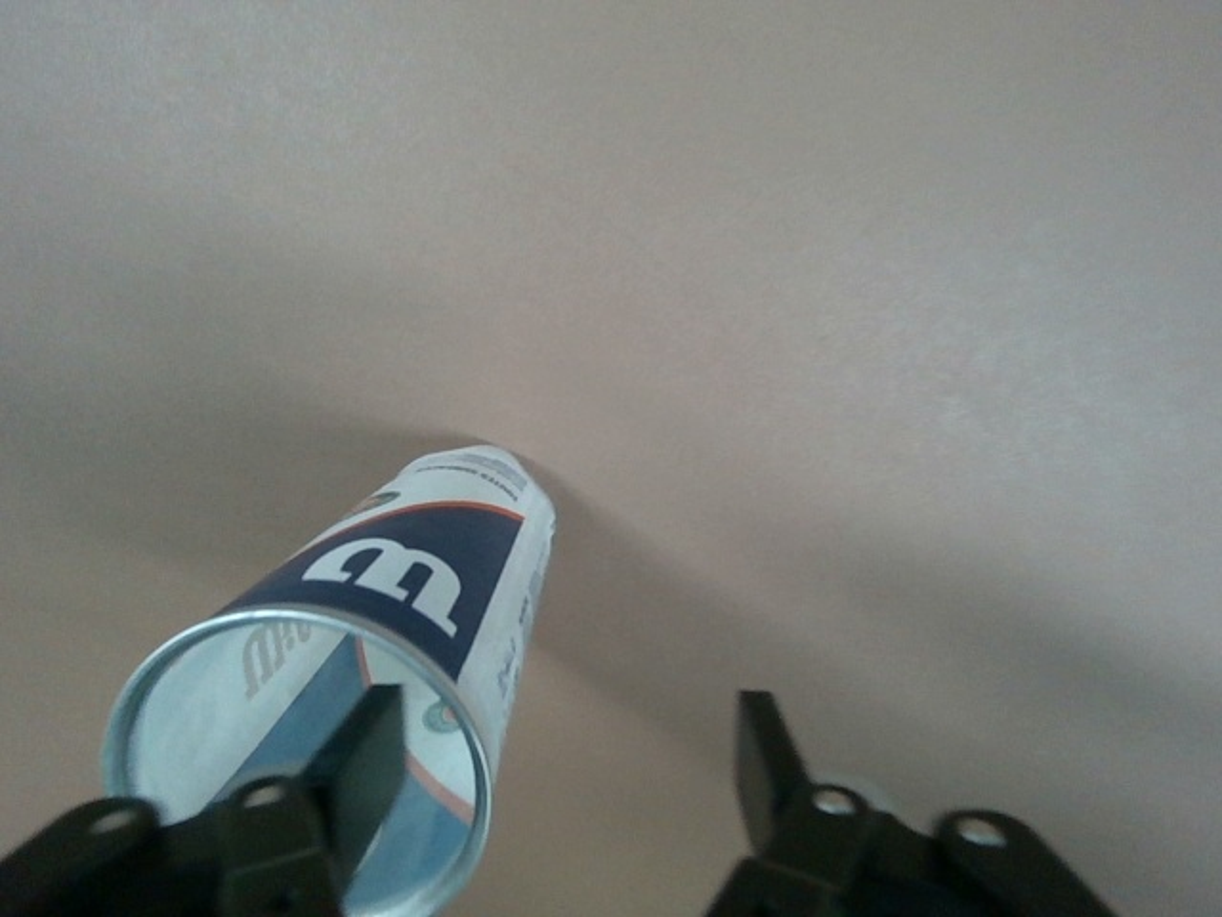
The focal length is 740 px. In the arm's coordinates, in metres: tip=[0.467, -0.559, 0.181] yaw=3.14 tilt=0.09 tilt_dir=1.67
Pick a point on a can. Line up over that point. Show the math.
Can: pixel (413, 593)
Spot straight below the gripper: (591, 530)
Gap right in the picture: about -0.033 m
Gap up in the picture: about 0.036 m (measured in the arm's xy plane; from this camera angle, the point appears below the landing spot)
Picture right, in the arm's axes = (cos(yaw), sin(yaw)) = (cos(3.14), sin(3.14)) = (-1.000, 0.002)
Picture up, in the arm's axes = (-sin(yaw), cos(yaw)) = (-0.002, -1.000)
Move = gap right * picture right + gap up * picture up = -0.033 * (-1.000, 0.002) + 0.036 * (-0.002, -1.000) = (0.033, -0.036) m
Goal = tip + move = (0.467, -0.559) + (0.033, -0.036) = (0.500, -0.595) m
Distance to move = sqrt(0.033^2 + (-0.036)^2) = 0.049 m
Already lined up (within 0.02 m)? 0.049 >= 0.02, so no
